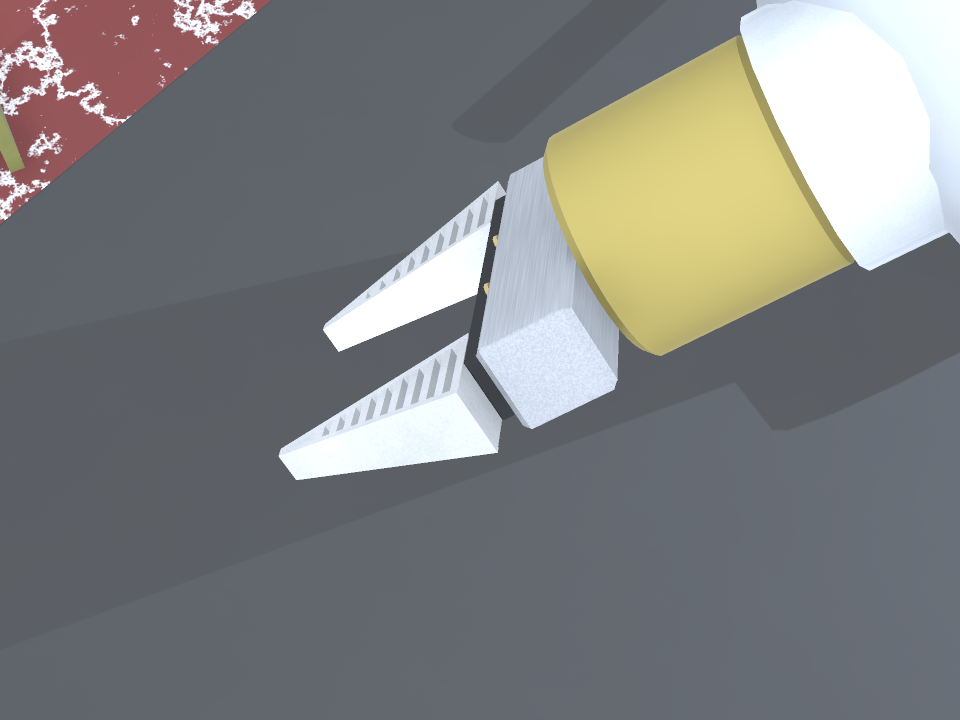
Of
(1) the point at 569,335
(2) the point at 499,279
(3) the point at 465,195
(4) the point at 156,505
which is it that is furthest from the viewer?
(3) the point at 465,195

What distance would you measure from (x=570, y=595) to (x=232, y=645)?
0.165m

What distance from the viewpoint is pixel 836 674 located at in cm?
84.8

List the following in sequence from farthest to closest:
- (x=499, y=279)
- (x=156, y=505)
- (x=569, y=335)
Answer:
(x=156, y=505) > (x=499, y=279) > (x=569, y=335)

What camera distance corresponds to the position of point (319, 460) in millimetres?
524

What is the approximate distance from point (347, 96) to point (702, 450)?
0.920ft

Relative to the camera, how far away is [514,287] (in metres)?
0.509

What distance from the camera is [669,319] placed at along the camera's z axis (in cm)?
50.9

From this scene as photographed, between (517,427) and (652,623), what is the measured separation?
0.396ft

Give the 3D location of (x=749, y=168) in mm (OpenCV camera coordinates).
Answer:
(73, -52, 484)

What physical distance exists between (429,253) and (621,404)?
330 millimetres

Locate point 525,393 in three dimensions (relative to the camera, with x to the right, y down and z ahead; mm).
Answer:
(13, 9, 490)

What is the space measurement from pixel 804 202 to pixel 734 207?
0.019 m

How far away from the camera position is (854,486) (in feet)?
2.913

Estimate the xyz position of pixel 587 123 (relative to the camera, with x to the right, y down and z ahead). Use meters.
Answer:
(0.031, -0.069, 0.518)

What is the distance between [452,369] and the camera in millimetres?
503

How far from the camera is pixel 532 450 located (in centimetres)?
89.6

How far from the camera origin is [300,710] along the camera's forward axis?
33.09 inches

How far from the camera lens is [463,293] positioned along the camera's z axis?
0.592m

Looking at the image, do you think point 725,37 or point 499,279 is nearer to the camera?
point 499,279

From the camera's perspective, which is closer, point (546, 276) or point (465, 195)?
point (546, 276)

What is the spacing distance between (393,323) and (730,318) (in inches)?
5.13
